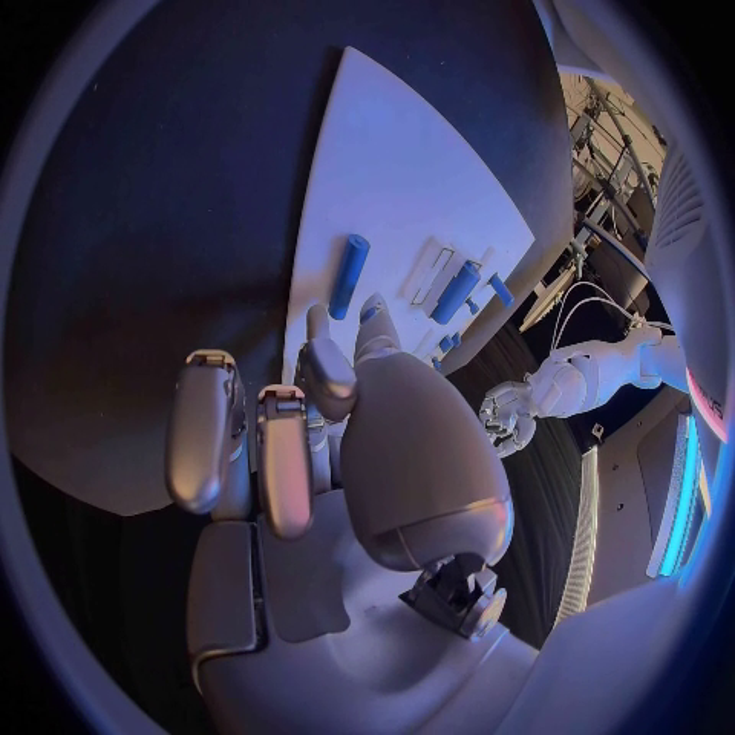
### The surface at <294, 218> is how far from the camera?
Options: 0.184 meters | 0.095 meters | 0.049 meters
0.095 meters

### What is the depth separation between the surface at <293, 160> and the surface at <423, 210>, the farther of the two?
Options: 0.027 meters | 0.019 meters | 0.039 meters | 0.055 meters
0.055 meters

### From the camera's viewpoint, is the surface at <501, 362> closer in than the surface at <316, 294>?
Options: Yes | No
No

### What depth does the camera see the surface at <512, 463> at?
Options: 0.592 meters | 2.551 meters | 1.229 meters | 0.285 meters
1.229 meters

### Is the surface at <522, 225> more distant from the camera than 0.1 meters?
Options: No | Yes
Yes

